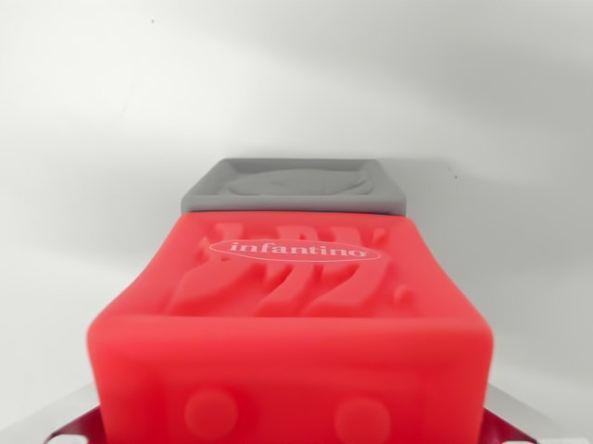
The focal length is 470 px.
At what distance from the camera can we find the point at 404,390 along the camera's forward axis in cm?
7.1

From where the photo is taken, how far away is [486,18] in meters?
0.15

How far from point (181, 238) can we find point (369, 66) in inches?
3.55

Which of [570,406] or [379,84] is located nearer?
[379,84]

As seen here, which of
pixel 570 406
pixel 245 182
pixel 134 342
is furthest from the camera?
pixel 570 406

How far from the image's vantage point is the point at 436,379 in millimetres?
71

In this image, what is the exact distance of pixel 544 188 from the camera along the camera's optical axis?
162mm

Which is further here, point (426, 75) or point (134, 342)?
point (426, 75)

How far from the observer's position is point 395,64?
0.498 ft

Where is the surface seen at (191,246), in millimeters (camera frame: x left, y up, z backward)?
(22, -5, -94)

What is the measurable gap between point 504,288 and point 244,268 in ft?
0.41

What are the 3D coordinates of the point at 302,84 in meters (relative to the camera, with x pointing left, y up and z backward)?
(0.000, 0.046, -0.154)

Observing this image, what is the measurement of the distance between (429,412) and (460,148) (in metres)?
0.11

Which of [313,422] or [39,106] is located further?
[39,106]

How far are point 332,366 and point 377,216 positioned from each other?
50 mm

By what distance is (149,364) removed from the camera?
2.66 inches

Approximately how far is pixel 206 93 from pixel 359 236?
0.275 ft

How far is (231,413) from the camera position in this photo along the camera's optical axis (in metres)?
0.07

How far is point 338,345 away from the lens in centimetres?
6.8

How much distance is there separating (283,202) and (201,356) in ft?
0.17

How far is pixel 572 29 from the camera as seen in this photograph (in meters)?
0.15

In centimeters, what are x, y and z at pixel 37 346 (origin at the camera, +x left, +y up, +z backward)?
(10.4, -4.8, -18.5)

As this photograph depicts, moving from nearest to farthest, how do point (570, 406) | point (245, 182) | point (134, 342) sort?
point (134, 342) < point (245, 182) < point (570, 406)
